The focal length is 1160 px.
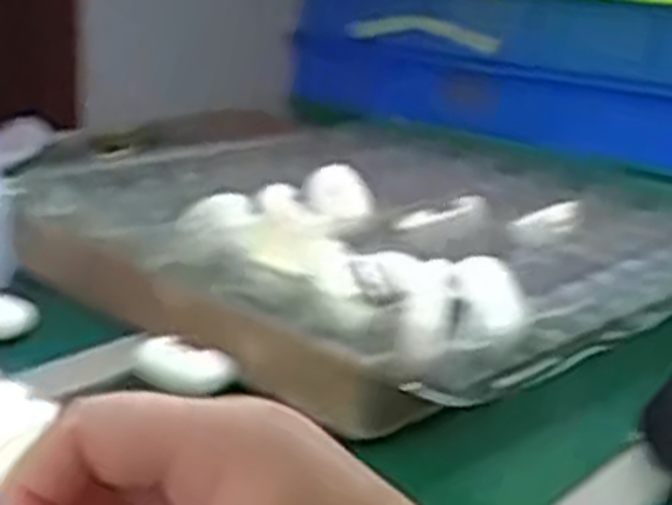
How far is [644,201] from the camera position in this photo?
3.162 ft

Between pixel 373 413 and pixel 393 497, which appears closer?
pixel 393 497

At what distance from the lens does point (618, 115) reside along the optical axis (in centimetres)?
104.4

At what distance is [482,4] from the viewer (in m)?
1.108

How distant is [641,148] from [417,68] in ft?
0.795

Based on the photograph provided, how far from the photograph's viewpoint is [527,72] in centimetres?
110.4

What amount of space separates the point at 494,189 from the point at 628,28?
0.649 ft

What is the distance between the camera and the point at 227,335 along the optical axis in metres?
0.767

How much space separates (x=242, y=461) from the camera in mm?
264

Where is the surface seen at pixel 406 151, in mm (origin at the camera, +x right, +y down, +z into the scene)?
(67, -96, 1102)

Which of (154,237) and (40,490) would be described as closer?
(40,490)

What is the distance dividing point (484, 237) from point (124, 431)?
2.083ft

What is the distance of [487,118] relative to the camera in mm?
1129

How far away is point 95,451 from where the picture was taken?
0.267 m

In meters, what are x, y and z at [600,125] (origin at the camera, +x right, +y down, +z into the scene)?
(0.243, -0.117, 1.054)

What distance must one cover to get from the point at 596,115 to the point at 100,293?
18.71 inches

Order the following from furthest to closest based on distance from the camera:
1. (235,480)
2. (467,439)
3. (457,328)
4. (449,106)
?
(449,106) > (467,439) > (457,328) > (235,480)

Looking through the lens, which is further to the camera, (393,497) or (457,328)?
(457,328)

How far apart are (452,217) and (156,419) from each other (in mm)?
630

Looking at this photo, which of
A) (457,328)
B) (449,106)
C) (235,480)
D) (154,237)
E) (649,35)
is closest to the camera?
(235,480)

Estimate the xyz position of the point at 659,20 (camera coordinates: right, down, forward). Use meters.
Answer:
(0.287, -0.205, 1.010)

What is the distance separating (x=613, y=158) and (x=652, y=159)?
41mm

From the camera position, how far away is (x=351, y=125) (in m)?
1.281
